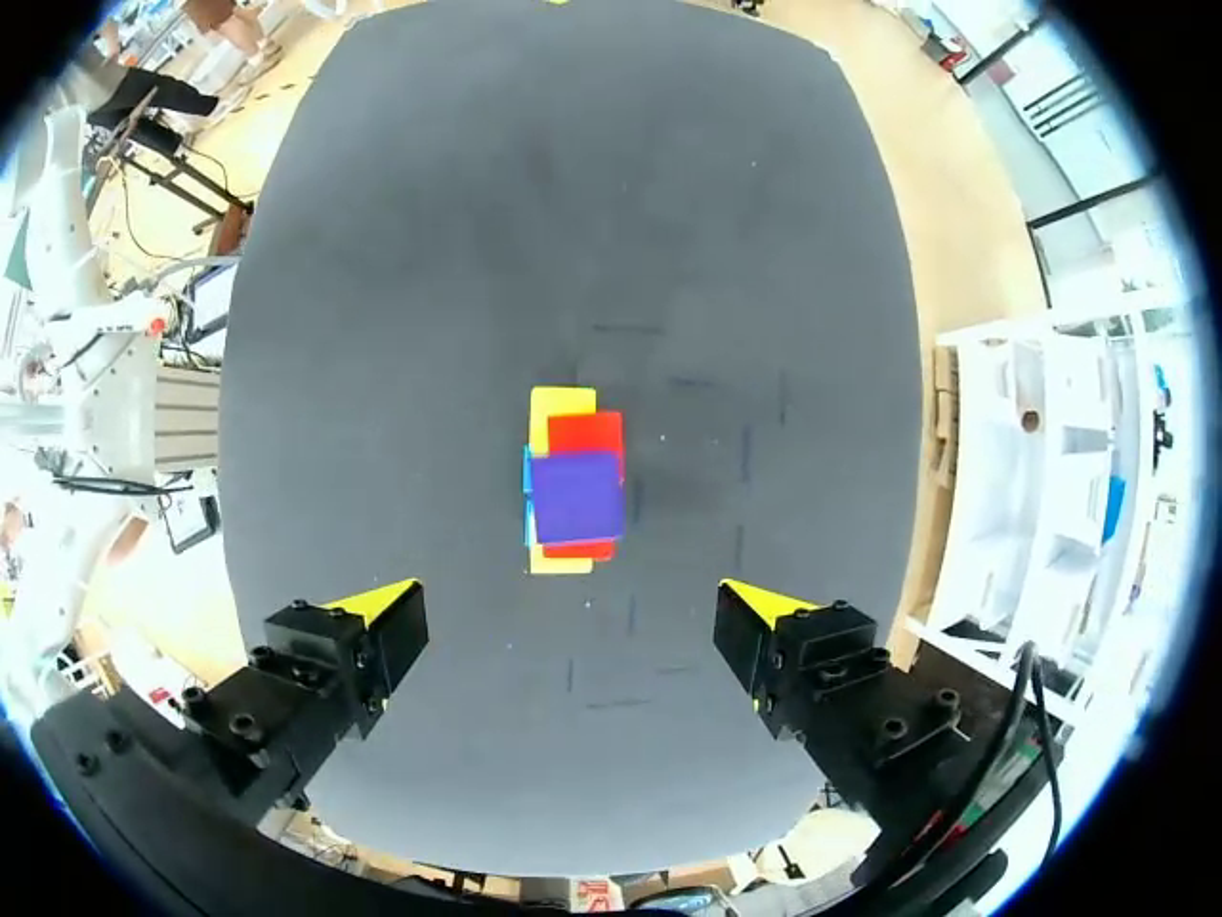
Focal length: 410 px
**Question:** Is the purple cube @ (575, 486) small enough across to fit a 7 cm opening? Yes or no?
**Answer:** Yes.

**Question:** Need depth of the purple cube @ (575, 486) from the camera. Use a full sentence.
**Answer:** In this image, the depth of the purple cube @ (575, 486) is roughly 15.6 cm.

